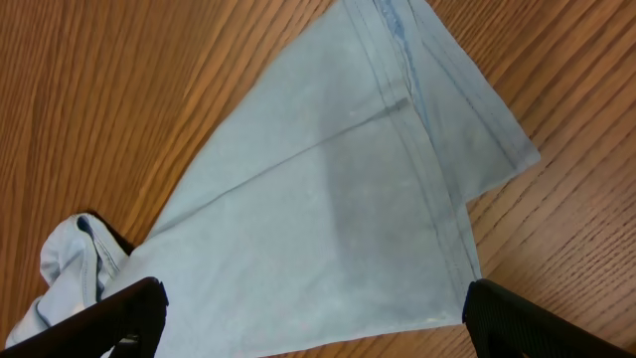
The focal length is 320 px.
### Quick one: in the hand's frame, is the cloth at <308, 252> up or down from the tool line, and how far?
down: 83 mm

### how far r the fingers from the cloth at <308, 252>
154 mm

